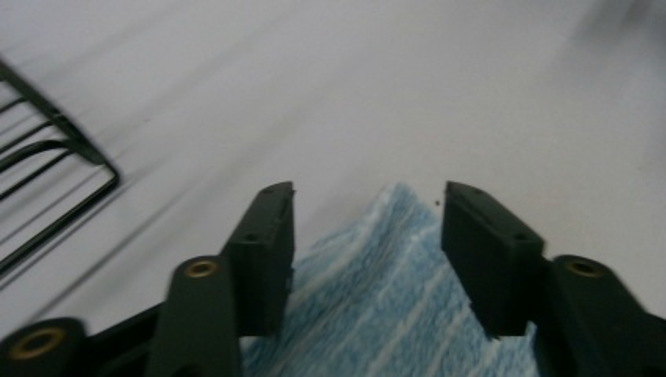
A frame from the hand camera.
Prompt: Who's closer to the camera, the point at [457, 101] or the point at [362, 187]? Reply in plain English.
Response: Between the point at [457, 101] and the point at [362, 187], the lens is nearest to the point at [362, 187].

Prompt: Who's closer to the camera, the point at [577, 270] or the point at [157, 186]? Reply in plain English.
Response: Between the point at [577, 270] and the point at [157, 186], the lens is nearest to the point at [577, 270].

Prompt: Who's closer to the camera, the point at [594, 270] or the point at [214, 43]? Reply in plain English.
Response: Between the point at [594, 270] and the point at [214, 43], the lens is nearest to the point at [594, 270].

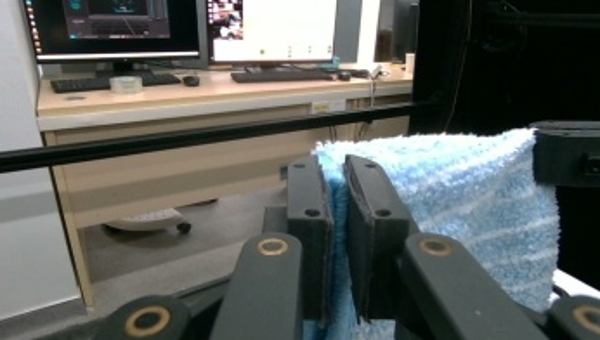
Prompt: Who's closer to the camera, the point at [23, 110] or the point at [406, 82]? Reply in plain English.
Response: Between the point at [23, 110] and the point at [406, 82], the lens is nearest to the point at [23, 110].

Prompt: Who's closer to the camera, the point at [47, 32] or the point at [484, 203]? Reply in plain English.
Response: Between the point at [47, 32] and the point at [484, 203], the lens is nearest to the point at [484, 203].

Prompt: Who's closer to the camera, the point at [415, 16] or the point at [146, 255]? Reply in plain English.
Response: Between the point at [415, 16] and the point at [146, 255], the lens is nearest to the point at [146, 255].

